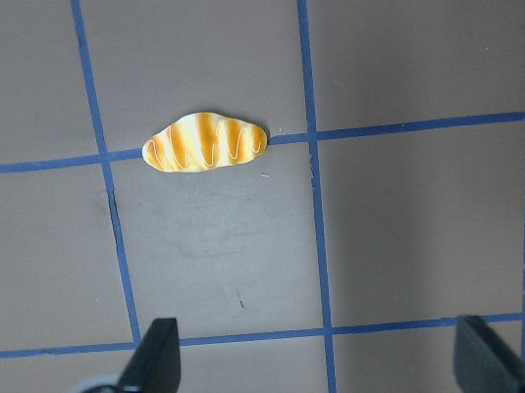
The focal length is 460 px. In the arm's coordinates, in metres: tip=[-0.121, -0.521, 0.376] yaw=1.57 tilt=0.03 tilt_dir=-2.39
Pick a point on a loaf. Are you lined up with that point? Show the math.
Loaf: at (205, 143)
Spot straight below the gripper: (309, 187)
Offset right in the image ≈ -0.111 m
Offset up in the image ≈ 0.053 m
Image right, in the arm's axes = (cos(yaw), sin(yaw)) = (cos(1.57), sin(1.57)) = (0.001, 1.000)
Image up, in the arm's axes = (-sin(yaw), cos(yaw)) = (-1.000, 0.001)
Move = offset right × image right + offset up × image up = -0.111 × (0.001, 1.000) + 0.053 × (-1.000, 0.001) = (-0.053, -0.111) m
Target = tip + move = (-0.121, -0.521) + (-0.053, -0.111) = (-0.174, -0.632) m
Distance to move = √((-0.053)² + (-0.111)²) = 0.123 m
Lined up (within 0.02 m)? 0.123 ≥ 0.02, so no
